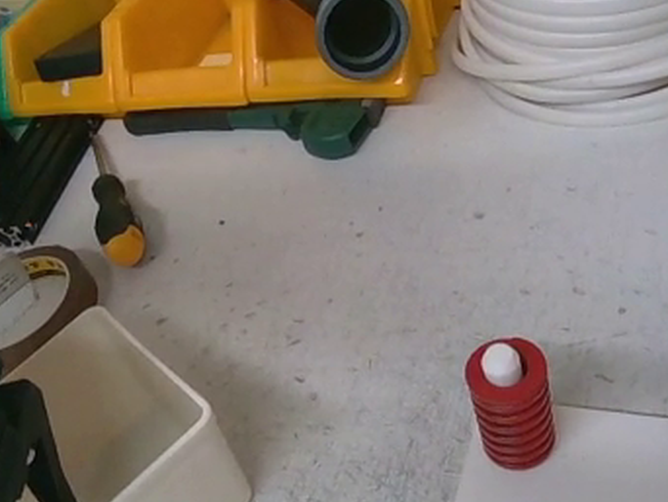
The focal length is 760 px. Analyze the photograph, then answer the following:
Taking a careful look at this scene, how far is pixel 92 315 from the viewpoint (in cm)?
37.5

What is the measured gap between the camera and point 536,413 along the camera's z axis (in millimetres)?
278

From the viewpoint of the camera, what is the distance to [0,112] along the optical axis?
26.52 inches

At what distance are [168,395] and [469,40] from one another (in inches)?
11.79

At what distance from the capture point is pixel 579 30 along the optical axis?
1.435 ft

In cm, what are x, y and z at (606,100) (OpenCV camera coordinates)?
(15.9, -8.7, 45.6)

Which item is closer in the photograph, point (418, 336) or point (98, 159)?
point (418, 336)

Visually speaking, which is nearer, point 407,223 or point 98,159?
point 407,223

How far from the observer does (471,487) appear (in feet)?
1.032

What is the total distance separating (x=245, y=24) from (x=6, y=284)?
243 mm

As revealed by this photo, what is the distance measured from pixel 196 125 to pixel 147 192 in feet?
0.227

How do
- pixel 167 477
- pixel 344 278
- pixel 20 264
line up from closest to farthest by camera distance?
pixel 167 477, pixel 344 278, pixel 20 264

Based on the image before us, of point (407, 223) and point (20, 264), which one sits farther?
point (20, 264)

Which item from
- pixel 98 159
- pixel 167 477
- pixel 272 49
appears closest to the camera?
pixel 167 477

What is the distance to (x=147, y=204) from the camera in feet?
1.790

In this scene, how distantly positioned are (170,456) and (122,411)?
4.48 inches

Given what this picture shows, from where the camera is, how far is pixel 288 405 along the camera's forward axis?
0.382 m

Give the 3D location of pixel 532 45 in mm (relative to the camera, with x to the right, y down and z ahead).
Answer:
(116, -119, 459)

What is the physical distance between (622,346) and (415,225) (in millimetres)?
143

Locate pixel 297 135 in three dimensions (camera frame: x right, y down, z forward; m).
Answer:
(-0.026, -0.080, 0.540)

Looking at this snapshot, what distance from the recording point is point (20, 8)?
2.331 ft

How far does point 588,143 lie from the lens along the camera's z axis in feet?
1.488

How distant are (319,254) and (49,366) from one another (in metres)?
0.167
